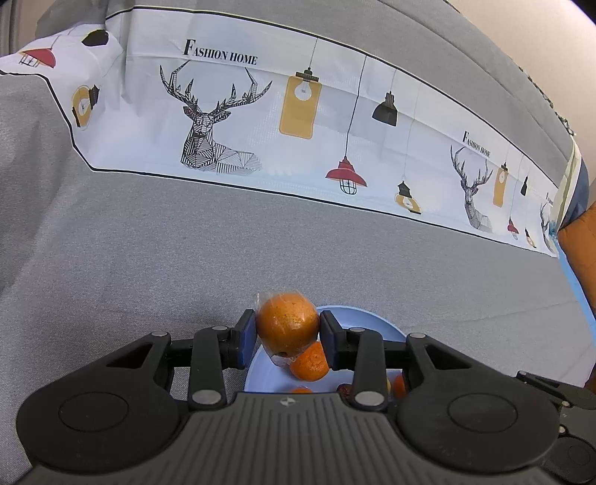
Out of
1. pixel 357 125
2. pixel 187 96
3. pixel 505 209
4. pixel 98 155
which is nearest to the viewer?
pixel 98 155

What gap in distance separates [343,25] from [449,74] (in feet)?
0.870

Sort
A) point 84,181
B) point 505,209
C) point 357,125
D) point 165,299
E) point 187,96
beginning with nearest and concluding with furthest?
point 165,299 < point 84,181 < point 187,96 < point 357,125 < point 505,209

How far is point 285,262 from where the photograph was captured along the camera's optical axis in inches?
12.68

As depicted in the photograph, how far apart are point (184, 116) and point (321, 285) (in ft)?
1.113

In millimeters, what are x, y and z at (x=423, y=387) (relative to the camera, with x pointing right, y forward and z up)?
(35, 61, -36)

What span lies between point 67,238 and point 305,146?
38.4 cm

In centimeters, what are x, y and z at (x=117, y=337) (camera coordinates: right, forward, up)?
(-15.3, 20.1, -7.7)

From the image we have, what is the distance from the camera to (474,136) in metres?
0.531

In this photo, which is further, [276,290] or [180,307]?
[276,290]

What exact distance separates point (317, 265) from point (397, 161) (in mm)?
315

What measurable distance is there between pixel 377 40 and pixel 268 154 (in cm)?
31.1

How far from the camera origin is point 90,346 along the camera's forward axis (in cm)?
18.4

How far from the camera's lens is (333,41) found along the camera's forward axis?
15.16 inches

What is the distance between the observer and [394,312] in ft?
1.058

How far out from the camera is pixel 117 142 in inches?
13.45

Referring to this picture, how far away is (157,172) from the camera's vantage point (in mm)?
345

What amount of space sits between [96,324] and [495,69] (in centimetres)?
90.7

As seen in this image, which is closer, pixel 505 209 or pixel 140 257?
pixel 140 257

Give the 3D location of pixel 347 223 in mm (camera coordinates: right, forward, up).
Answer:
(85, 404, 39)

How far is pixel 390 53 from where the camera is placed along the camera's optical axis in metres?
0.408

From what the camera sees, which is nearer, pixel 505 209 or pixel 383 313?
pixel 383 313

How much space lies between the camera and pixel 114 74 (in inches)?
12.46
